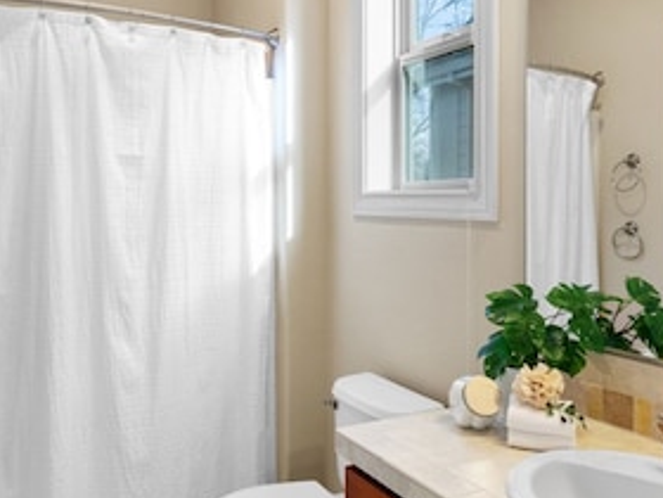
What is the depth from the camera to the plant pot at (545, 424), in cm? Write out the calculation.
Opposite edges: (505, 422), (576, 440)
True span across the view ≈ 14.5 cm
Apparent span = √((576 - 505)² + (440 - 422)²) = 73 px
Focal length ≈ 650 px
Distance = focal length · true span / apparent span = 650 · 14.5 / 73 = 129.1 cm
